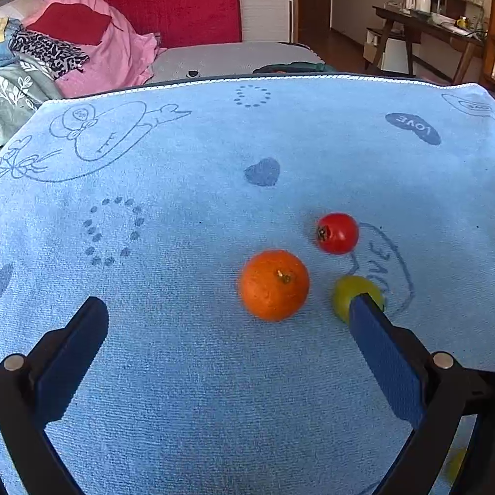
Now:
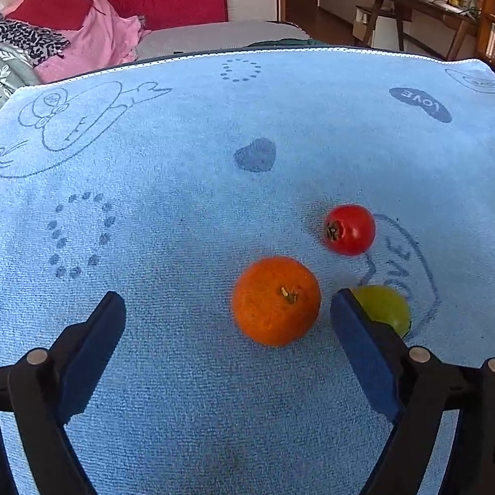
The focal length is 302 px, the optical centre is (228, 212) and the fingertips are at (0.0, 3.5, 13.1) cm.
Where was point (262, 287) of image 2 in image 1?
[262, 270]
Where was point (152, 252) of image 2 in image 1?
[175, 247]
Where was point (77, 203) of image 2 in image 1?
[110, 206]
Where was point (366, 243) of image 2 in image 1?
[351, 244]
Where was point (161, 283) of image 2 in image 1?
[182, 270]
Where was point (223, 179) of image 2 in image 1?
[235, 191]
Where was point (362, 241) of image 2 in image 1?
[347, 242]
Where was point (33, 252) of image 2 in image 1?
[70, 245]
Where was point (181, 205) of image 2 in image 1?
[200, 210]
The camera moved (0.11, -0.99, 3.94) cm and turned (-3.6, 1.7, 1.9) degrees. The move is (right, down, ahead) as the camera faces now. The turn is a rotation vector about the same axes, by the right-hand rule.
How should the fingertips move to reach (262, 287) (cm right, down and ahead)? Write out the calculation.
Same point in image 1: (262, 270)
Lens distortion: small
With the camera's turn undone = (262, 270) rotated by (3.6, -1.7, -1.9) degrees = (254, 249)
Parallax in y = 249 - 287 = -38 px
Pixels from centre = 249 - 212 = 37 px
Depth = (focal length × move down - pixels from centre × move ahead) / parallax = (302 × (-0.99) - 37 × 3.94) / (-38) = (-298.98 - 145.78) / (-38) = -444.76 / (-38) = 11.7 cm
Right of the camera = (x - centre x) × depth / focal length = (262 - 228) × 11.7 / 302 = 1.3 cm
Down from the camera = (y - centre y) × depth / focal length = (287 - 212) × 11.7 / 302 = 2.9 cm
From the fingertips = (right, down, depth) - fingertips = (1.3, 2.9, 11.7) - (0.0, 3.5, 13.1) = (1.3, -0.6, -1.4) cm
Would the fingertips close on that exact spot? yes
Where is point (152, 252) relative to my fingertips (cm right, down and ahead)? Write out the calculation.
Same point in image 1: (175, 247)
Lens distortion: small
With the camera's turn undone = (175, 247) rotated by (3.6, -1.7, -1.9) degrees = (167, 230)
Parallax in y = 230 - 252 = -22 px
Pixels from centre = 230 - 212 = 18 px
Depth = (focal length × move down - pixels from centre × move ahead) / parallax = (302 × (-0.99) - 18 × 3.94) / (-22) = (-298.98 - 70.92) / (-22) = -369.9 / (-22) = 16.8 cm
Right of the camera = (x - centre x) × depth / focal length = (152 - 228) × 16.8 / 302 = -4.2 cm
Down from the camera = (y - centre y) × depth / focal length = (252 - 212) × 16.8 / 302 = 2.2 cm
From the fingertips = (right, down, depth) - fingertips = (-4.2, 2.2, 16.8) - (0.0, 3.5, 13.1) = (-4.2, -1.3, 3.7) cm
Would the fingertips close on that exact spot? no
